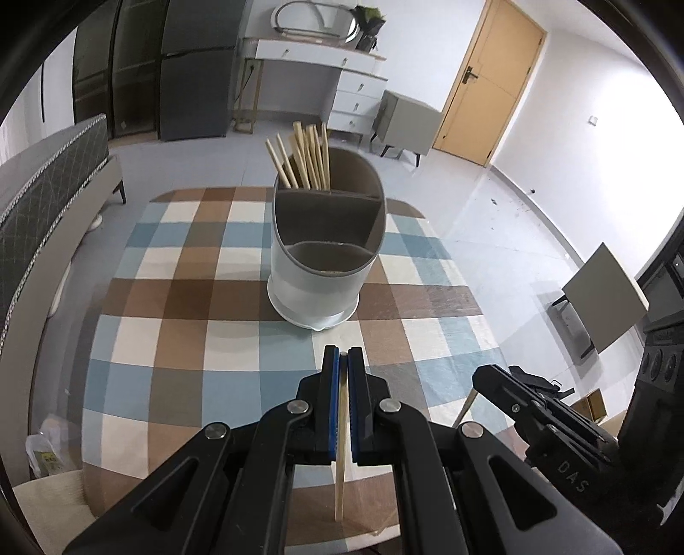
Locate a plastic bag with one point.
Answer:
(43, 453)

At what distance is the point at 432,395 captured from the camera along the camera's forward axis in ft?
0.96

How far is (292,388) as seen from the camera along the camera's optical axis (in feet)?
0.86

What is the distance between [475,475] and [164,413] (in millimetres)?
275

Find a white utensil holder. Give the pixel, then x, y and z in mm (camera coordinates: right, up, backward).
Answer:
(319, 277), at (-19, 12, -233)

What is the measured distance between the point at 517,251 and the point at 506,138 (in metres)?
1.97

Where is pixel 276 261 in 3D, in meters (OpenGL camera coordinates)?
(-0.063, 0.029, -0.252)

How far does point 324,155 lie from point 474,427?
0.851ft

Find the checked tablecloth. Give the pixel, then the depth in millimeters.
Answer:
(179,332), 263 millimeters

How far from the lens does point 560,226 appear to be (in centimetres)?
186.3

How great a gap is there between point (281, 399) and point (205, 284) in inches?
7.08

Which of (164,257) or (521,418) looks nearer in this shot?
(521,418)

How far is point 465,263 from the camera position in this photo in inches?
43.80

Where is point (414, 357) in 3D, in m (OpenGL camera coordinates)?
(0.094, -0.085, -0.321)

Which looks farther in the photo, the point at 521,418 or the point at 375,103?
the point at 375,103

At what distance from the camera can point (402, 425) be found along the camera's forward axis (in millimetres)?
69

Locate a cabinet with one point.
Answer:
(603, 299)

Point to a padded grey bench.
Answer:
(47, 200)

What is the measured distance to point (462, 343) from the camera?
0.35 metres

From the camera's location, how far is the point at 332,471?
21.4cm

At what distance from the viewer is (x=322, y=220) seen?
0.26m

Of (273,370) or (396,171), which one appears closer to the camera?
(273,370)
